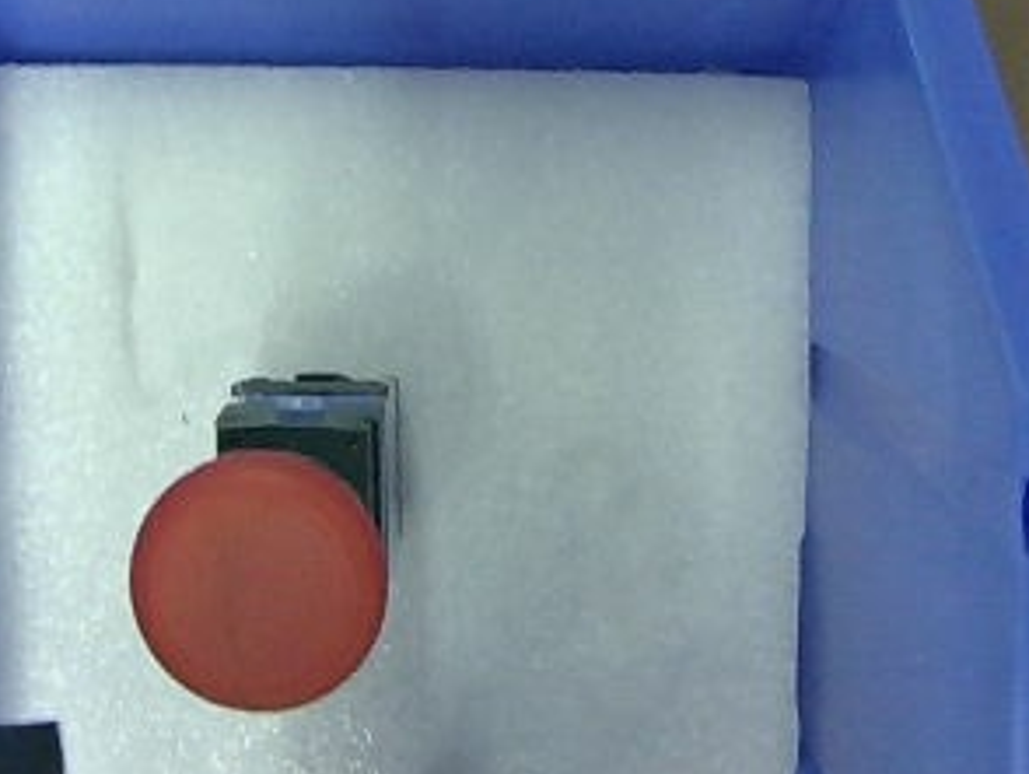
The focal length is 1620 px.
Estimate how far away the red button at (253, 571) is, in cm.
23.7
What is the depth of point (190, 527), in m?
0.239
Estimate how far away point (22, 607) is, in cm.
31.7
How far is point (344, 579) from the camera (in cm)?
23.9
